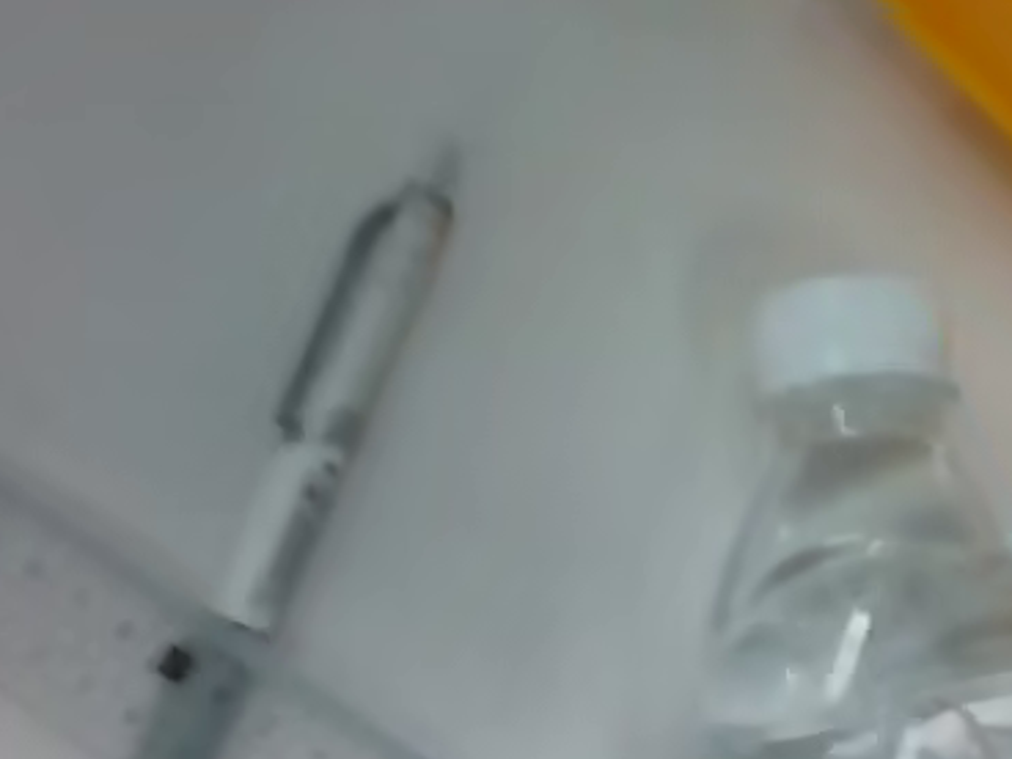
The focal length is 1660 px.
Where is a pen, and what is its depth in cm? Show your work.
Location: (389, 265)
Edge pixels: (236, 537), (304, 567)
Size in the image = sqrt((304 - 236)^2 + (567 - 537)^2) = 74 px
Real size: about 1.3 cm
Depth = focal length * real size / size in the image = 1660 * 1.3 / 74 = 29.2 cm
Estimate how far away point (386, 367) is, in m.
0.298
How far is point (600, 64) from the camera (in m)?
0.316
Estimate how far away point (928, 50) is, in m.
0.289
